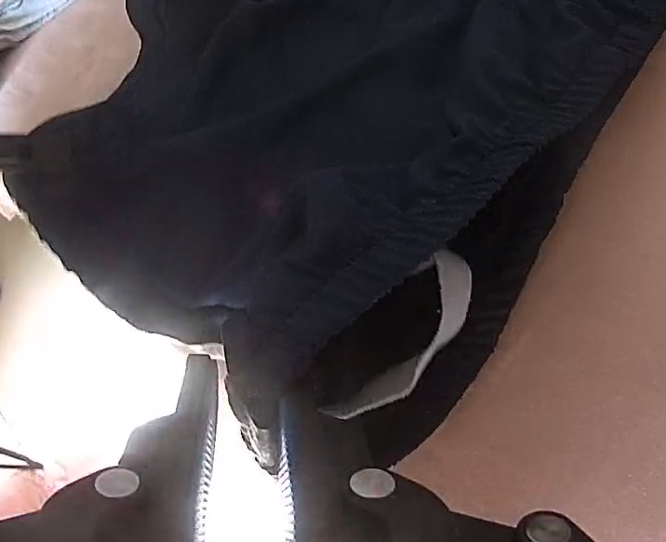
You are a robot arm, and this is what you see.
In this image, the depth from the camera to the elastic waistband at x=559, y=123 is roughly 15.6 cm.
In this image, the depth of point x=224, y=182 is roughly 19.4 cm.
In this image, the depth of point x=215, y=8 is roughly 21.8 cm.
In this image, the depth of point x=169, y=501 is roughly 7.9 cm.
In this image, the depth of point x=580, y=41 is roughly 15.9 cm.
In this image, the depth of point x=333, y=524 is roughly 7.8 cm.
